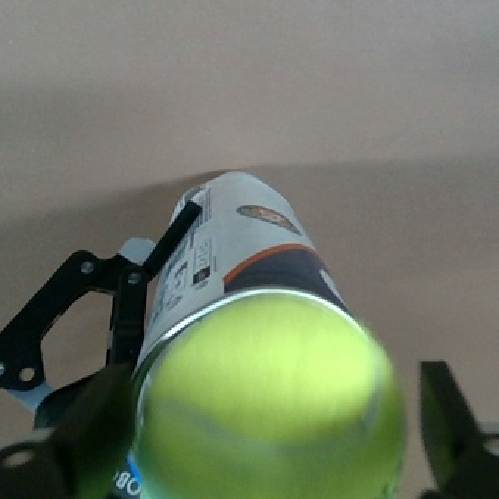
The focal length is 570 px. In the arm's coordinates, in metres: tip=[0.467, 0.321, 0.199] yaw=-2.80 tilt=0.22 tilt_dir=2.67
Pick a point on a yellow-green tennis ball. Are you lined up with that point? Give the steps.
Yellow-green tennis ball: at (275, 412)
Spot straight below the gripper: (276, 378)
Gap right in the image: about -0.002 m
Gap up in the image: about 0.001 m
Image right, in the arm's axes = (cos(yaw), sin(yaw)) = (cos(-2.80), sin(-2.80)) = (-0.942, -0.335)
Image up, in the arm's axes = (-sin(yaw), cos(yaw)) = (0.335, -0.942)
Move = gap right * image right + gap up * image up = -0.002 * (-0.942, -0.335) + 0.001 * (0.335, -0.942) = (0.002, 0.000) m
Goal = tip + move = (0.467, 0.321) + (0.002, 0.000) = (0.469, 0.321) m
Length of the move = sqrt(0.002^2 + 0.000^2) = 0.002 m
Lined up (within 0.02 m)? 0.002 < 0.02, so yes
